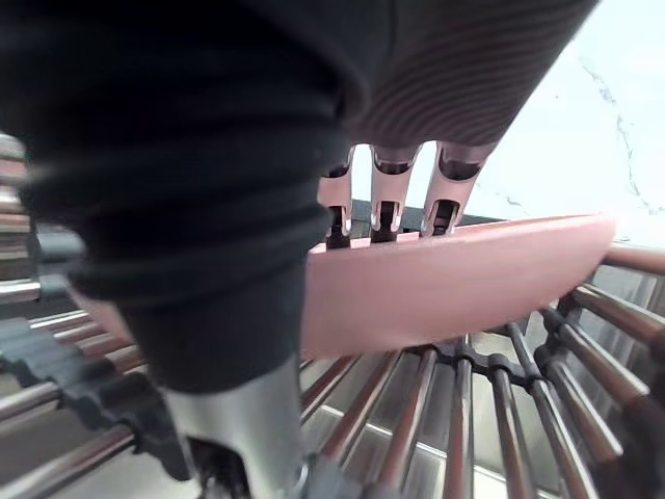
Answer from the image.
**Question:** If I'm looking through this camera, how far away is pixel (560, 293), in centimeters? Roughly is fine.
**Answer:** 11 cm

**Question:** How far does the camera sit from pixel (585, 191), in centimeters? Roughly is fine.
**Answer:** 36 cm

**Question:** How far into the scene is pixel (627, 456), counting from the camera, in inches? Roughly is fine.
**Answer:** 3 in

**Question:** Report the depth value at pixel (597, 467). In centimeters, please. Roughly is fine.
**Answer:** 8 cm

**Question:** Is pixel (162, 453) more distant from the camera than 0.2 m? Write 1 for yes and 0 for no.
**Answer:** 0

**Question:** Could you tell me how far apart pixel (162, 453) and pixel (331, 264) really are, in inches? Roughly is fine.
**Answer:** 3 in

